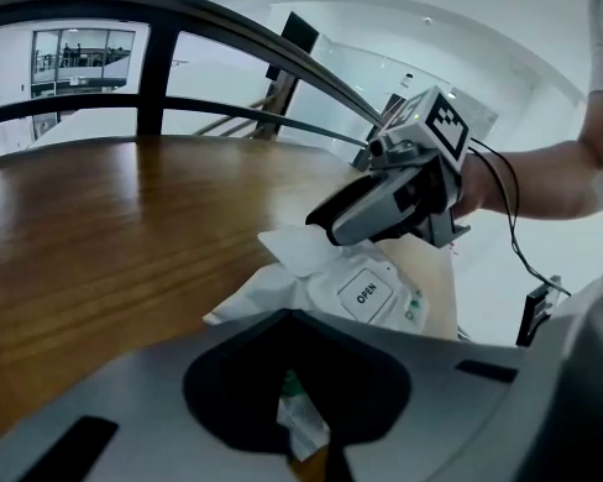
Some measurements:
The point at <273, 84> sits 1831 millimeters from the camera.
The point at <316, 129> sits 761 millimeters from the camera.
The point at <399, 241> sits 371 millimeters from the camera.
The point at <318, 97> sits 3093 millimeters from the camera.
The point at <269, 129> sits 2208 millimeters from the camera.
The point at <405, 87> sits 1066 millimeters from the camera.
